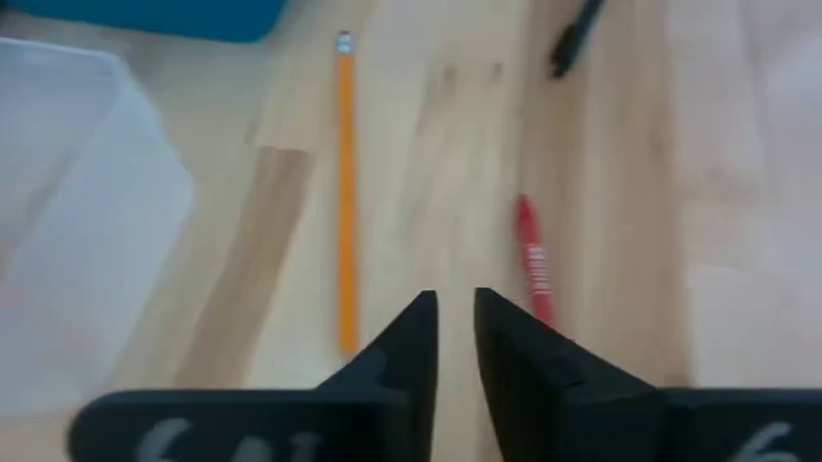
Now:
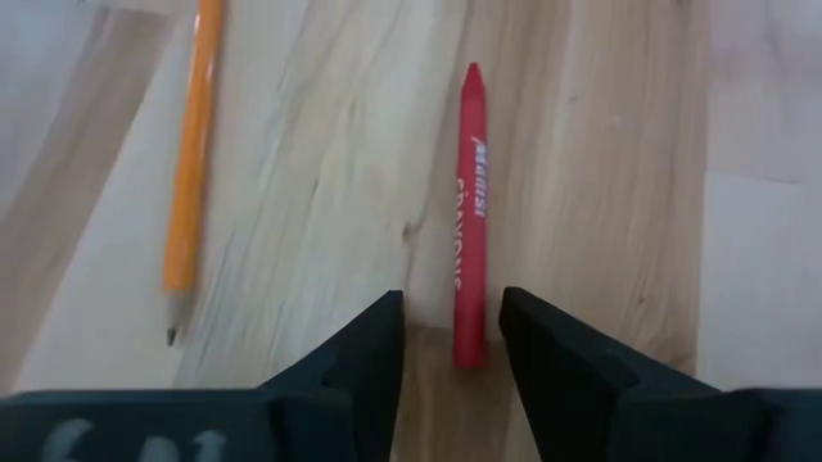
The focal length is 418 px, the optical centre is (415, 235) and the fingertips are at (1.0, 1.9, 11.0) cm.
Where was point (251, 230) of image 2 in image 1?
[393, 307]
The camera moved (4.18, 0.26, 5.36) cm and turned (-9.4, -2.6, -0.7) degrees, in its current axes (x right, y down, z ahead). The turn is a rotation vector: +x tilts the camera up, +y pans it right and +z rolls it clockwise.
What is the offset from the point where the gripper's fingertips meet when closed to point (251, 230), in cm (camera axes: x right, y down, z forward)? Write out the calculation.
Match in image 1: (393, 307)
Lens distortion: small
With the camera's turn undone = (393, 307) rotated by (9.4, 2.6, 0.7) degrees = (412, 238)
Disparity in x = 412 - 251 = 161 px
Pixels from centre = 412 - 415 = -3 px
Depth = (focal length * move right - pixels from centre * move ahead) / disparity = (418 * 4.18 - (-3) * 5.36) / 161 = (1747.24 - (-16.08)) / 161 = 1763.32 / 161 = 11.0 cm
Right of the camera = (x - centre x) * depth / focal length = (251 - 415) * 11.0 / 418 = -4.3 cm
Down from the camera = (y - centre y) * depth / focal length = (230 - 235) * 11.0 / 418 = -0.1 cm
Offset = (right, down, depth) - fingertips = (-4.3, -0.1, 11.0) - (1.0, 1.9, 11.0) = (-5.3, -2.0, 0.0) cm
Between the fingers? no
